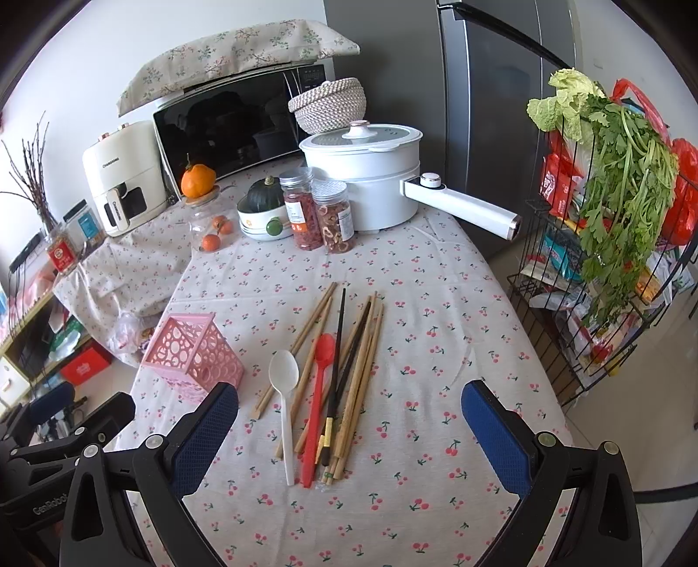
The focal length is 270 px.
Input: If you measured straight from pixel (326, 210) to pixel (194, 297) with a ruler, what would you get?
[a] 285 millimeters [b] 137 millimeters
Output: [a] 285 millimeters
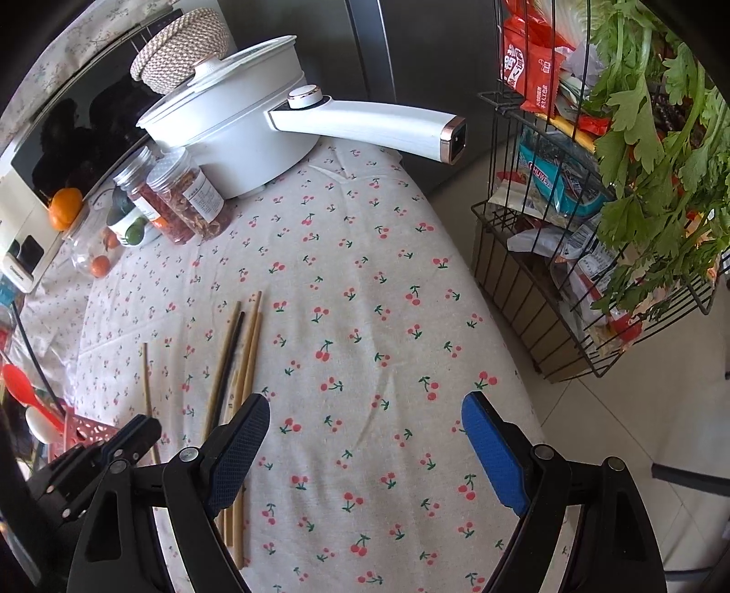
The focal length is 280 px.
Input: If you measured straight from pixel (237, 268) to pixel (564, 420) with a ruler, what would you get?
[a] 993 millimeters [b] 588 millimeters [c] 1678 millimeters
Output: [b] 588 millimeters
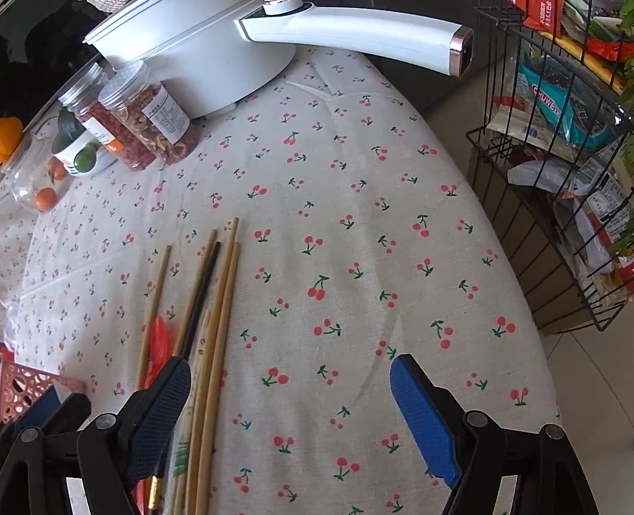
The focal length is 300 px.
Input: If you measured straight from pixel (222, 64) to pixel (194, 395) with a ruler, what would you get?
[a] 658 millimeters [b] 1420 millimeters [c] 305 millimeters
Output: [c] 305 millimeters
